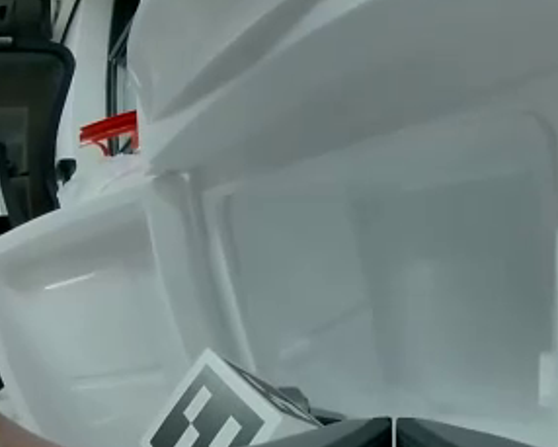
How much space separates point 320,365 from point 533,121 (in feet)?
0.989

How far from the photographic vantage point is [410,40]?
0.095 meters

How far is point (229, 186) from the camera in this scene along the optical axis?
240 millimetres

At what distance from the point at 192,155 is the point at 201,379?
14.4 centimetres

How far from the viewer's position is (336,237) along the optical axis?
320 mm

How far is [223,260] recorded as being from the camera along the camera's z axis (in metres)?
0.254

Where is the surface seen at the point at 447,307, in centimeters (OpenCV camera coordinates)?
(17.3, 8.6, 26.6)

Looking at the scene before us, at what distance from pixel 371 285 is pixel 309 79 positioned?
264 mm

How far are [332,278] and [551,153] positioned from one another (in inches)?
10.13

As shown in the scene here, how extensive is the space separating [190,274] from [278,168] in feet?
0.401

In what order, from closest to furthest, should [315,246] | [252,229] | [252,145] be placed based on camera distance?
[252,145]
[252,229]
[315,246]

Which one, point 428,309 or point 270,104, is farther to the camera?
point 428,309

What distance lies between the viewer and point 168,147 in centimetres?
20.1

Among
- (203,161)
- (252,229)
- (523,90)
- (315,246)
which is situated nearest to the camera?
(523,90)

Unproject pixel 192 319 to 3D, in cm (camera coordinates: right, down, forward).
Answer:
(-7.7, 7.7, 25.6)

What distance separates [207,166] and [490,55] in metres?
0.199

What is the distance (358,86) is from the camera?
125 mm

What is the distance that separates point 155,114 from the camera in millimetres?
207

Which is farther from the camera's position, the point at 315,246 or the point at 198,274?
the point at 315,246

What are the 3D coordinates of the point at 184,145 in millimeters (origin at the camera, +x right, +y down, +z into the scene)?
(-60, -49, 199)

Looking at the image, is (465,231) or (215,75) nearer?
(215,75)

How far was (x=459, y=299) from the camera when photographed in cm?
25.5

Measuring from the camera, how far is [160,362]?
0.298 m
